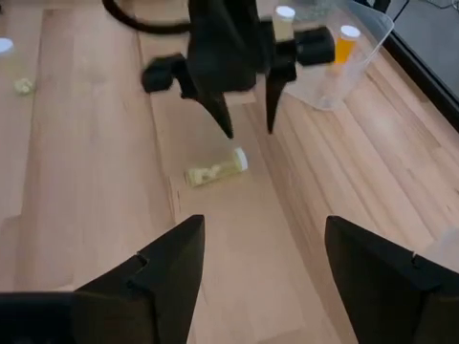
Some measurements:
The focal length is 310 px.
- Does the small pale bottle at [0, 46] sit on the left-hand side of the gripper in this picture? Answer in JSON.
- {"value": true}
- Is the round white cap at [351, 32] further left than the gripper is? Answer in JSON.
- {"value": false}
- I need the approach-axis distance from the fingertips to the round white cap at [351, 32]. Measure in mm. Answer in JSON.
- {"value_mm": 349}
